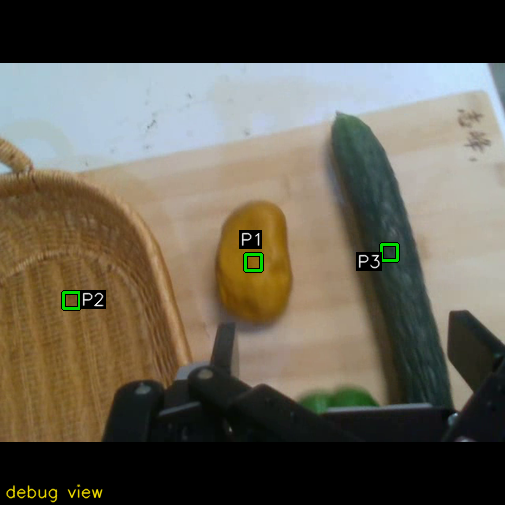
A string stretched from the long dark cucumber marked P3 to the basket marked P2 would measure 26.9 centimetres.
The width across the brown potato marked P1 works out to 5.7 centimetres.
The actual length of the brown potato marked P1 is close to 9.6 centimetres.
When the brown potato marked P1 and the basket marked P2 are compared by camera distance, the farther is the basket.
